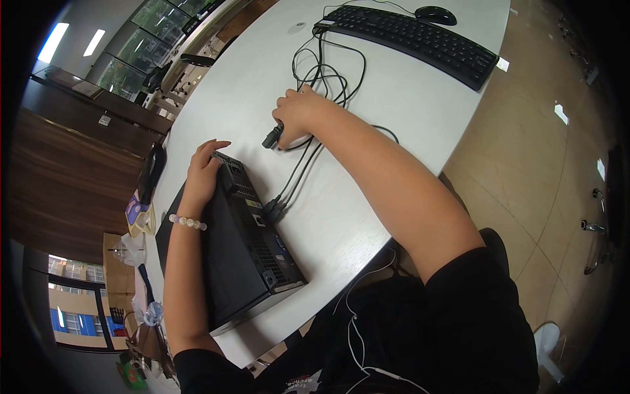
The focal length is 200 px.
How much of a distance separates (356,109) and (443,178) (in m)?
0.357

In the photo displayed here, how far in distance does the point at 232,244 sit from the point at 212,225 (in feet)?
0.181

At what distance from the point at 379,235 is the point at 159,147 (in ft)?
2.982

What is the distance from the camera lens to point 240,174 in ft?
1.239

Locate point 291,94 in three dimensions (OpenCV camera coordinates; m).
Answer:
(-0.038, -0.179, 0.318)

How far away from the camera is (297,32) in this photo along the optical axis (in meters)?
0.457

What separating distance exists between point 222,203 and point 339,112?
21.0 centimetres

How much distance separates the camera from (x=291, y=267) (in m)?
0.290

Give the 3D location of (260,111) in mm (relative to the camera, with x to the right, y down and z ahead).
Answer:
(-128, -206, 447)

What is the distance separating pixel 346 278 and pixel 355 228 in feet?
0.243

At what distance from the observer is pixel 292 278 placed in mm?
267

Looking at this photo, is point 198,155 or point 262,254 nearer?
point 262,254

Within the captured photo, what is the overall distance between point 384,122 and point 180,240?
0.357m

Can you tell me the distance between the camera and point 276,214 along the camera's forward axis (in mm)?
324

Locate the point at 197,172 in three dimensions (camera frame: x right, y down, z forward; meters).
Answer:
(-0.179, -0.038, 0.273)

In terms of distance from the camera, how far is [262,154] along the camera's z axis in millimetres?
396

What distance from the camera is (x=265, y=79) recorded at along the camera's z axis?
0.478 metres

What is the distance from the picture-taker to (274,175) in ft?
1.214

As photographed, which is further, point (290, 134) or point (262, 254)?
point (290, 134)

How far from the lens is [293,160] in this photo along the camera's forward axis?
0.362 metres
